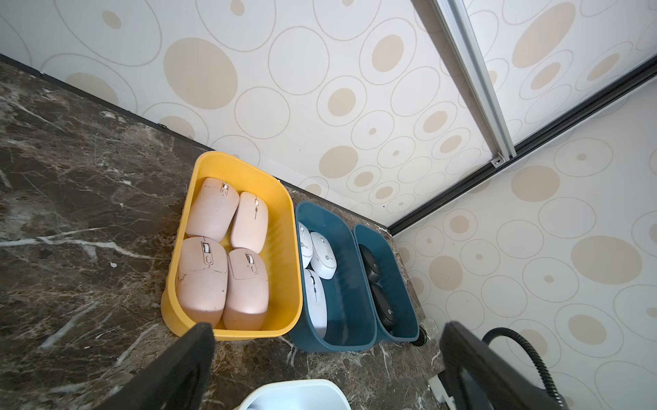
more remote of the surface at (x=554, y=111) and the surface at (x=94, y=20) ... surface at (x=554, y=111)
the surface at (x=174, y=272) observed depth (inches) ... 8.7
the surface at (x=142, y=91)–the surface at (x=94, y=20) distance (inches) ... 3.5
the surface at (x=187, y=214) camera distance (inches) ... 10.1
